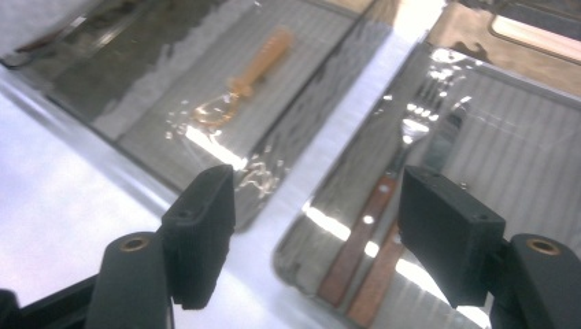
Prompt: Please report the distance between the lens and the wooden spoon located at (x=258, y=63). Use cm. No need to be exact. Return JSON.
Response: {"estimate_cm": 28}

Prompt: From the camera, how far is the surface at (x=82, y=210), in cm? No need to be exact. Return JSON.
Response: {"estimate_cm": 24}

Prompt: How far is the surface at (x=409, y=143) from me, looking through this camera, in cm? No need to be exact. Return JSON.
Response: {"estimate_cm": 25}

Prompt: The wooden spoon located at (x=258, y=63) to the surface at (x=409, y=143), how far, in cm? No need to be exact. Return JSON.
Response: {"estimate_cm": 15}

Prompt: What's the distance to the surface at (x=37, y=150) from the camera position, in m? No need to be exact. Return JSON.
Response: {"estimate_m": 0.27}

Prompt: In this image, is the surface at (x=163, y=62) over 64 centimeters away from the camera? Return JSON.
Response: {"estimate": false}

